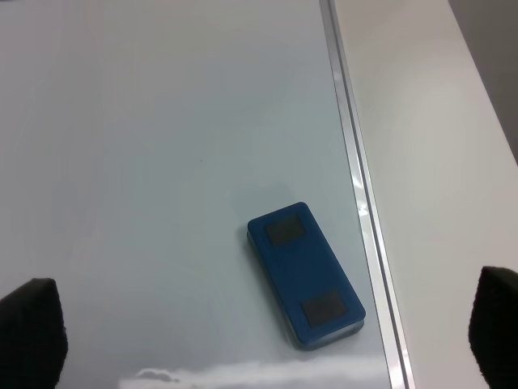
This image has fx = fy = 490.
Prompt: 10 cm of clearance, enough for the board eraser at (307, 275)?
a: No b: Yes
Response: b: Yes

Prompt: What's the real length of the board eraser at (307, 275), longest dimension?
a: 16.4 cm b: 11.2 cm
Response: b: 11.2 cm

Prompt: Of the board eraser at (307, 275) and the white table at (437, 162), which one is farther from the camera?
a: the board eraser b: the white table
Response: b: the white table

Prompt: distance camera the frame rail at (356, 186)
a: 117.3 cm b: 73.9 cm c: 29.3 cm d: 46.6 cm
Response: d: 46.6 cm

